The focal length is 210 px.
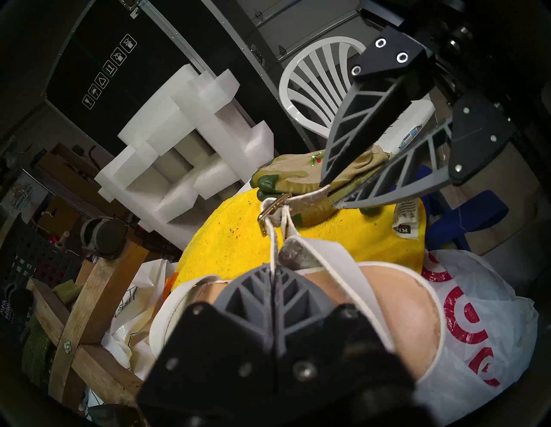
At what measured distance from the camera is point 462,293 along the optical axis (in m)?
0.120

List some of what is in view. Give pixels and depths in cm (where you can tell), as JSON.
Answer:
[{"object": "thin white ankle strap", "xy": [274, 247]}, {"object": "cream insole", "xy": [396, 298], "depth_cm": 7.9}]

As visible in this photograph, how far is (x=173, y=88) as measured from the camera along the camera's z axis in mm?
827

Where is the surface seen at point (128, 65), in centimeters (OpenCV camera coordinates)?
(-68.0, -68.2, 81.5)

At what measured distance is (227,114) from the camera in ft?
2.574

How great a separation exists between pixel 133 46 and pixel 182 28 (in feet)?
0.824

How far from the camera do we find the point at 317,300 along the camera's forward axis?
0.077 m

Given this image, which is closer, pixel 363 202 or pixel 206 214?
pixel 363 202

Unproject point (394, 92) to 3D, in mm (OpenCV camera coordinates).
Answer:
(62, -61, 98)

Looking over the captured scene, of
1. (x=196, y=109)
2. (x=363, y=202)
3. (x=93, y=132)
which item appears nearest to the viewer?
(x=363, y=202)

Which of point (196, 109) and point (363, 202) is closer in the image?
point (363, 202)

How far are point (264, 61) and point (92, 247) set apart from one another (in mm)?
1094

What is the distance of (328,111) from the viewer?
1062mm

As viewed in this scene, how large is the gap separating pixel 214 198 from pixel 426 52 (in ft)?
3.960

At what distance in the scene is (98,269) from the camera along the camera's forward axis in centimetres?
23.9

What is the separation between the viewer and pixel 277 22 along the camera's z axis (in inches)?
84.69

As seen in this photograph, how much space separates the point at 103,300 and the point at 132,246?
0.077m

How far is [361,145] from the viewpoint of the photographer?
120mm
